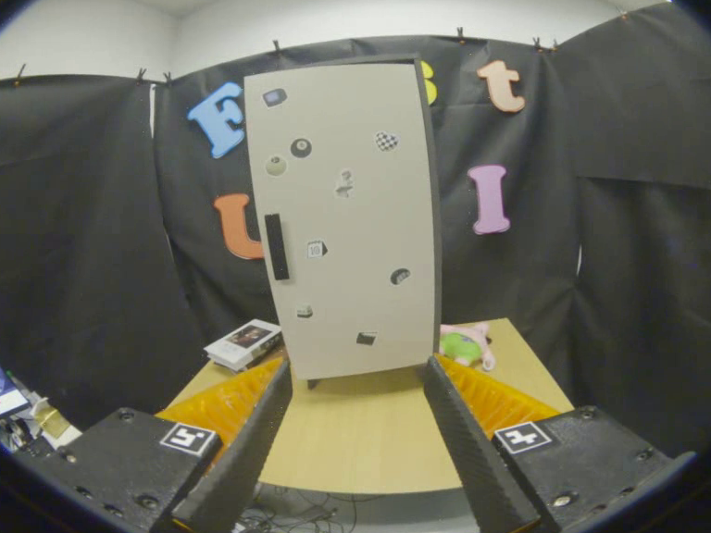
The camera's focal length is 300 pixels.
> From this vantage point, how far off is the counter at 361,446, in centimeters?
Around 57.1 centimeters.
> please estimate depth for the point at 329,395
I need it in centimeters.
Around 76.4 centimeters.
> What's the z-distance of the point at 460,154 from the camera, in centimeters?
Around 107.8 centimeters.
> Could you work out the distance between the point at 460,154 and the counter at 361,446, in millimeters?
Around 1170 millimeters.
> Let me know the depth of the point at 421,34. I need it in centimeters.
Around 90.9 centimeters.
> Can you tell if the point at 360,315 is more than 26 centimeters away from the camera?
Yes.
